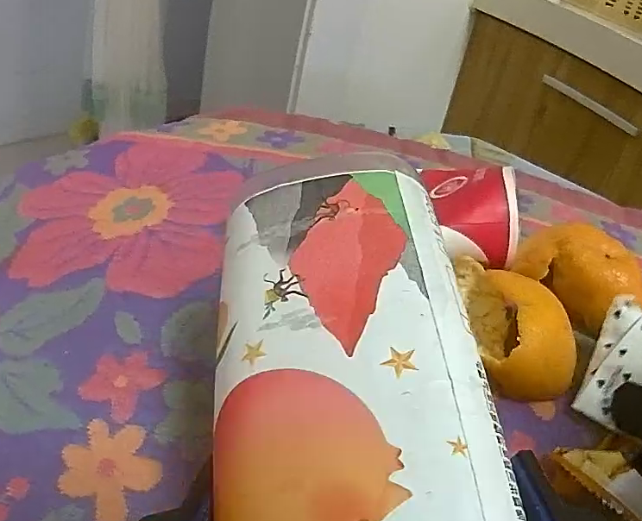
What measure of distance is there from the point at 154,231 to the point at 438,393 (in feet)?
0.606

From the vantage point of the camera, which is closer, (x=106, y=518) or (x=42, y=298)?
(x=106, y=518)

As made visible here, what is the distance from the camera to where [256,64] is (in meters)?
0.693

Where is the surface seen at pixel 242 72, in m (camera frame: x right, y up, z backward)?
(-0.116, 0.275, -0.734)

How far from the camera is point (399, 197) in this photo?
0.439 ft

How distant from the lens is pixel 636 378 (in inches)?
6.54

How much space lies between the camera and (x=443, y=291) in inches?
4.52

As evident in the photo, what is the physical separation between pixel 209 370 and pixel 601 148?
538 millimetres

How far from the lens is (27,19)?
149.2 centimetres

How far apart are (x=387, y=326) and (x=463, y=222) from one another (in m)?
0.127

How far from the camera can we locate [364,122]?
69.3 cm

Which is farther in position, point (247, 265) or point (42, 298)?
point (42, 298)

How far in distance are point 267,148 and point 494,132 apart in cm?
46.4

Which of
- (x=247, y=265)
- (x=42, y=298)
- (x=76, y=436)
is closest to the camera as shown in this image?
(x=247, y=265)

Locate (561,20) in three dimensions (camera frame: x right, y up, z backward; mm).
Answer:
(275, 297, -541)

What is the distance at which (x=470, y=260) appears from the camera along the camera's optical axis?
0.214 m

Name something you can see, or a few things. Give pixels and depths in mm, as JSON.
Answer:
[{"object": "plastic bottle", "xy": [349, 417], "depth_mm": 92}]

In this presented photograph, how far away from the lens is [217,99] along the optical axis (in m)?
0.846
